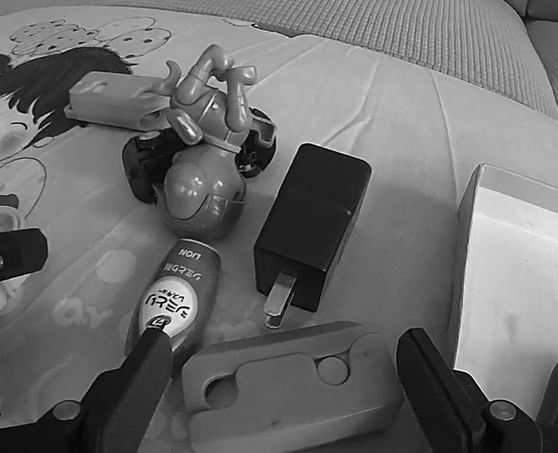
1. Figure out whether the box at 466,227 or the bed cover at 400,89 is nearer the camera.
The box is the nearer one.
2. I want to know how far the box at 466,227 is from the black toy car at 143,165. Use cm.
Estimated: 14.3 centimetres.
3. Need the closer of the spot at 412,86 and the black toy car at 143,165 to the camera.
That would be the black toy car at 143,165.
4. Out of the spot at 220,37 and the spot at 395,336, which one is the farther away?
Farther: the spot at 220,37
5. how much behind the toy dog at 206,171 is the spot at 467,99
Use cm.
Just about 10.2 centimetres.
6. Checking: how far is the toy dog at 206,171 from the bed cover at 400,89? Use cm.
Around 16.9 centimetres.
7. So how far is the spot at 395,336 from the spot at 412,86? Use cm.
~19.0 centimetres
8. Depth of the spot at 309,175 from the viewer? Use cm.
I'd estimate 14.1 centimetres.
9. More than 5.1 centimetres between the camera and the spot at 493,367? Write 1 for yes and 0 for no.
1
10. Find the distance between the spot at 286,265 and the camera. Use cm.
Maybe 12.7 centimetres.
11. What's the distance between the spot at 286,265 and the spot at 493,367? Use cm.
Somewhere around 9.3 centimetres.
